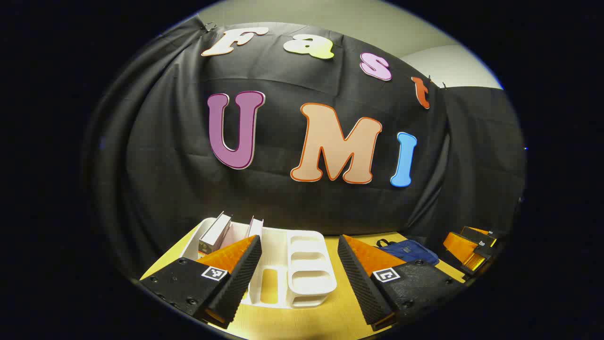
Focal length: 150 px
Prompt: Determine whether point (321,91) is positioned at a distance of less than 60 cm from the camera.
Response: Yes

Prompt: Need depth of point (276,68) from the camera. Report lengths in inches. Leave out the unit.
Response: 16.7

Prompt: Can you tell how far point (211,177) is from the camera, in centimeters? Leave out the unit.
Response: 50.8

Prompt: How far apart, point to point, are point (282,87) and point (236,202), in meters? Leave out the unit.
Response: 0.522

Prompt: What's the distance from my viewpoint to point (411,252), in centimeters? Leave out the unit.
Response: 41.4

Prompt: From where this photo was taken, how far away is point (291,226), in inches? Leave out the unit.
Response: 23.8

